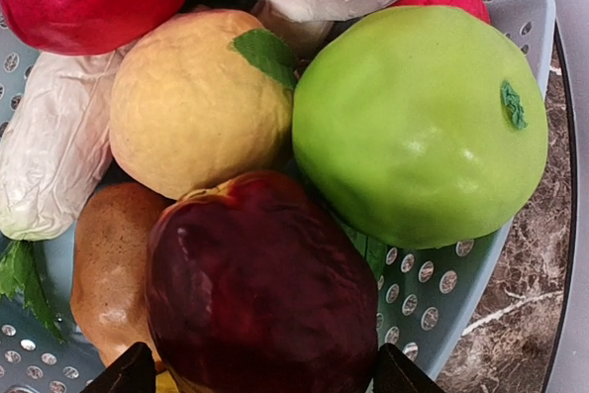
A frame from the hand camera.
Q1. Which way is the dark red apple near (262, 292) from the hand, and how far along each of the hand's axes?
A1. 0.0 inches to the left, then 1.4 inches up, then 0.2 inches back

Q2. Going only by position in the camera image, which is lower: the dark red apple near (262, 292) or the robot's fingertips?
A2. the robot's fingertips

